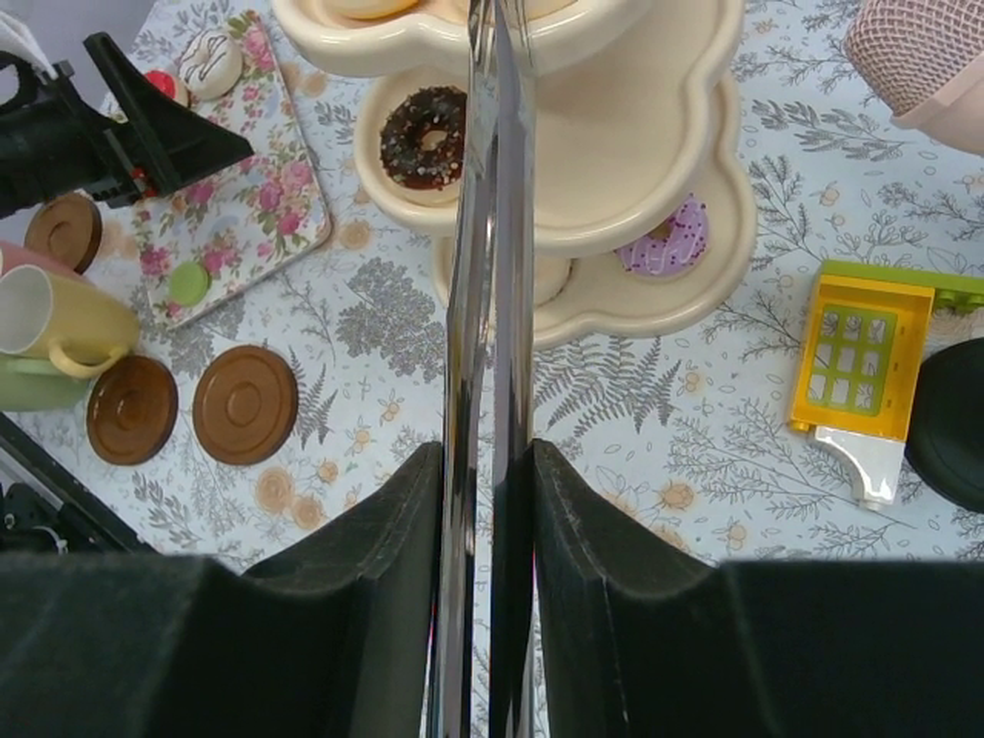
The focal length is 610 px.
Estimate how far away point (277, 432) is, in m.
0.53
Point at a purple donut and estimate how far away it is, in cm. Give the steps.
Location: (674, 246)
Edges: (635, 273), (706, 219)
Span in the image = √((706 - 635)² + (273 - 219)²) = 89 px
Physical span ≈ 6.0 cm
Depth = focal length × physical span / span in the image = 610 × 6.0 / 89 = 41.1 cm
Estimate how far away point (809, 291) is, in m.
0.42
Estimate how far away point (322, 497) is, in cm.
51.4
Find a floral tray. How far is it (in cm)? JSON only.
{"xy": [243, 222], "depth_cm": 59.1}
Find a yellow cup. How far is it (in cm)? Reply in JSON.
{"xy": [56, 319], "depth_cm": 52.1}
